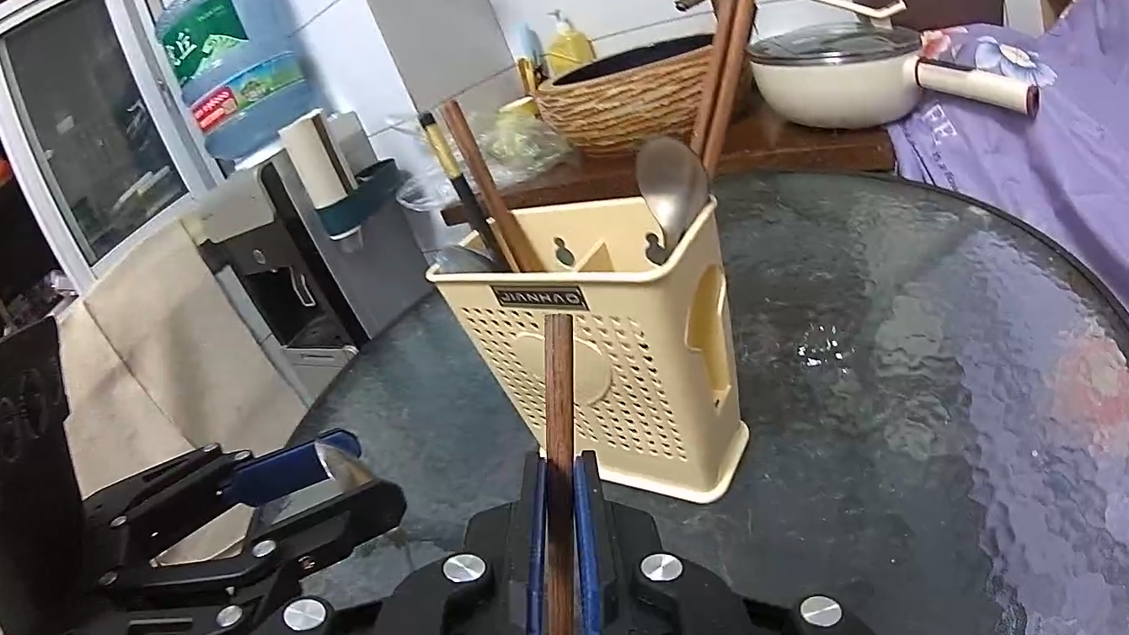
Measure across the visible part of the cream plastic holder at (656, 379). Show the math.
Real size ≈ 16.7 cm
Opposite edges: (566, 205), (604, 477)
Size in the image = sqrt((604 - 566)^2 + (477 - 205)^2) = 275 px
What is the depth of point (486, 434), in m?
0.401
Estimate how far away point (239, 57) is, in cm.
74.9
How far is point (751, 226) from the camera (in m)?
0.512
